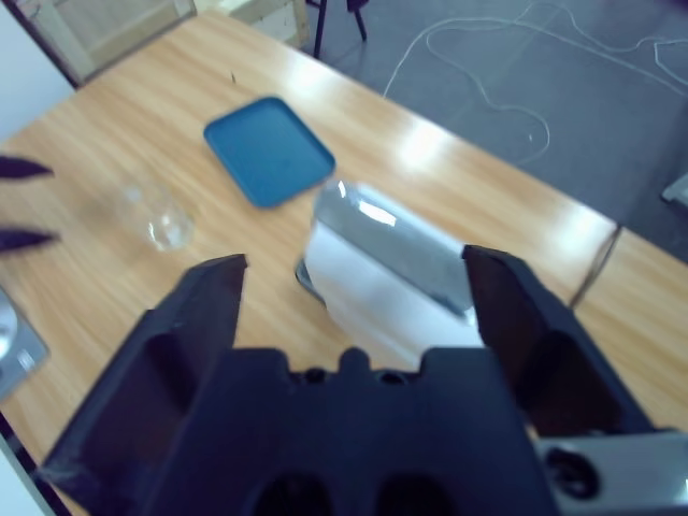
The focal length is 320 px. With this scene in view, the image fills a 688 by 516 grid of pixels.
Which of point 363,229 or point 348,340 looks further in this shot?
point 348,340

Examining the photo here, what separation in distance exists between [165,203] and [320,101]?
355 millimetres

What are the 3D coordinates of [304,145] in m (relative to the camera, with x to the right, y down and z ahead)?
(-0.090, -0.236, 0.592)

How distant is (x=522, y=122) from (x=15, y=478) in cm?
213.8

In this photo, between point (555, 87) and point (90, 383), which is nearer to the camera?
point (90, 383)

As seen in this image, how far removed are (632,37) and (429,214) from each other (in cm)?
269.8

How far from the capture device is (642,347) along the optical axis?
441 millimetres

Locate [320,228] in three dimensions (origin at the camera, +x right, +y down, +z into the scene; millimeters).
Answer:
(-28, -38, 273)

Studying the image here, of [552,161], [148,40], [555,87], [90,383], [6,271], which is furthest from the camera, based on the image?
[555,87]

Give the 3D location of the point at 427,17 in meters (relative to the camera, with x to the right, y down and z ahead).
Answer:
(0.483, -1.662, 2.060)

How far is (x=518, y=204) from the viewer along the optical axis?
0.539 metres

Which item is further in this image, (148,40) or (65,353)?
(148,40)

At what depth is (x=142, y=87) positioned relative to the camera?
25.97 inches

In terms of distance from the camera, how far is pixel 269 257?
1.643ft

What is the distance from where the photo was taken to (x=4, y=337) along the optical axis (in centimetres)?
43.4

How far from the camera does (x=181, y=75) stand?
0.673 metres

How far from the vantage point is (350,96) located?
64.7cm

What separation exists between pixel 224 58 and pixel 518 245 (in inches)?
28.31

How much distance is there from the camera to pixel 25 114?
635 millimetres

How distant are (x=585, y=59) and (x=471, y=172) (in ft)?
6.918

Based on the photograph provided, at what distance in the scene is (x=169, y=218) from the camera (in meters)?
0.530

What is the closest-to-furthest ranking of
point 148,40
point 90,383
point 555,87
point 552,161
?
point 90,383 < point 148,40 < point 552,161 < point 555,87

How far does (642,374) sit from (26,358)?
2.798 feet
